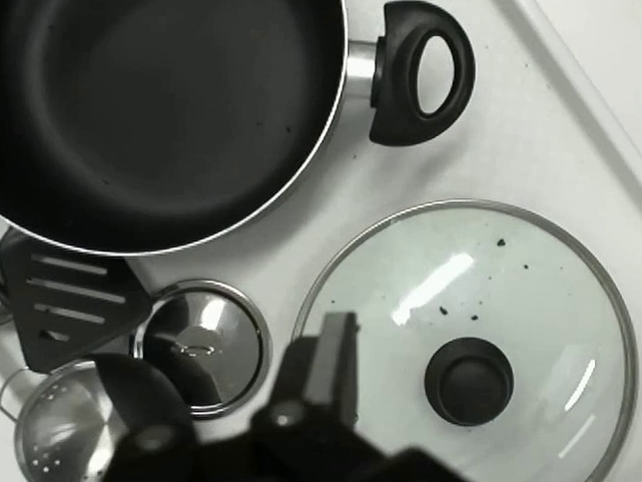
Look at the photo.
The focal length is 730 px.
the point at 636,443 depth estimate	51.6 centimeters
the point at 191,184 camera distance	53.4 centimeters
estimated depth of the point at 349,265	53.5 centimeters
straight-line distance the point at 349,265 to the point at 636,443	25.1 centimeters
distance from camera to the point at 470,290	52.7 centimeters
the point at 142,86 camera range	53.9 centimeters
